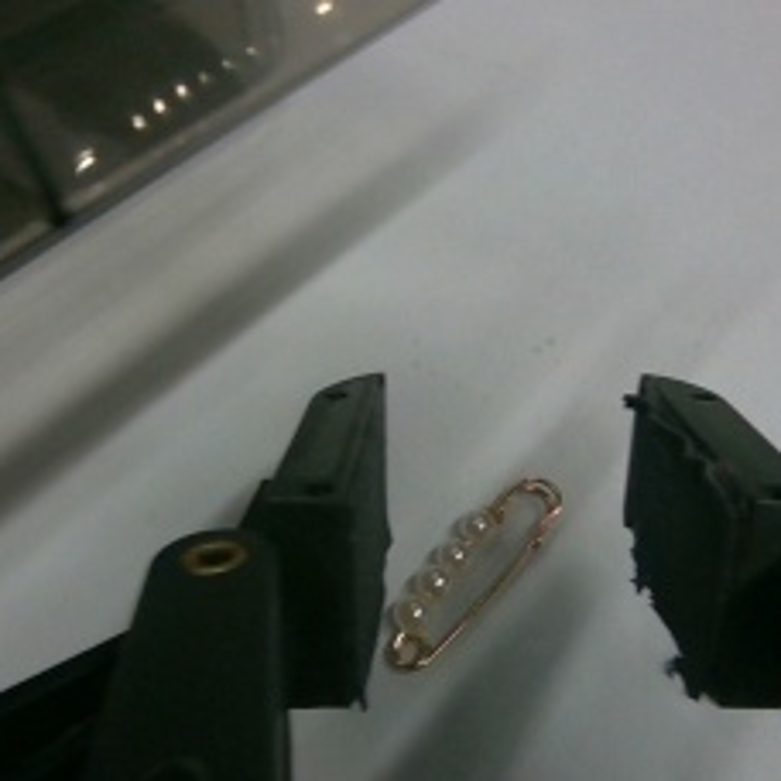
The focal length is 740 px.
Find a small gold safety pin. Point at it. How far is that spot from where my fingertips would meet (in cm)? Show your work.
Where the fingertips would meet: pixel (509, 454), depth ~ 11.2 cm
Small gold safety pin: pixel (412, 652), depth ~ 11.0 cm
Forward = object depth - fingertip depth = 11.0 - 11.2 = -0.2 cm
Right of the fingertips ~ -1.4 cm
Down from the fingertips ~ 2.9 cm
Total distance = sqrt(forward**2 + right**2 + down**2) = sqrt((-0.2)**2 + (-1.4)**2 + 2.9**2) = 3.2 cm
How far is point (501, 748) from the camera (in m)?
0.10
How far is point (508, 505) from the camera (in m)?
0.12
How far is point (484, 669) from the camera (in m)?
0.11
